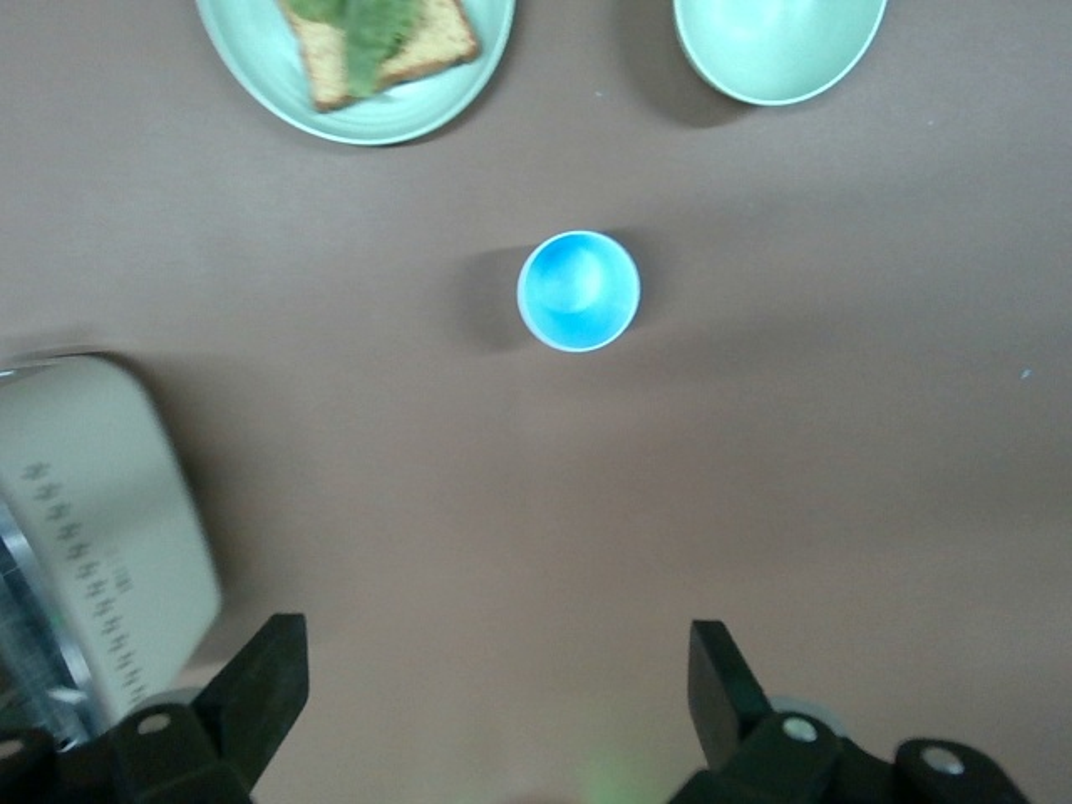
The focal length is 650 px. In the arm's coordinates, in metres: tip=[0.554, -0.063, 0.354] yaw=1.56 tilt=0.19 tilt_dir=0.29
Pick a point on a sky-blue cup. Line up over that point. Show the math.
Sky-blue cup: at (578, 283)
Going straight down, the gripper lands at: (500, 366)
Offset right in the picture: about 0.061 m
Offset up in the picture: about 0.064 m
Picture right, in the arm's axes = (cos(yaw), sin(yaw)) = (cos(1.56), sin(1.56)) = (0.011, 1.000)
Picture up, in the arm's axes = (-sin(yaw), cos(yaw)) = (-1.000, 0.011)
Move = offset right * picture right + offset up * picture up = 0.061 * (0.011, 1.000) + 0.064 * (-1.000, 0.011) = (-0.063, 0.062) m
New position = tip + move = (0.554, -0.063) + (-0.063, 0.062) = (0.491, -0.001) m
Length of the move = sqrt((-0.063)^2 + 0.062^2) = 0.088 m
Already lined up (within 0.02 m)? 0.088 >= 0.02, so no
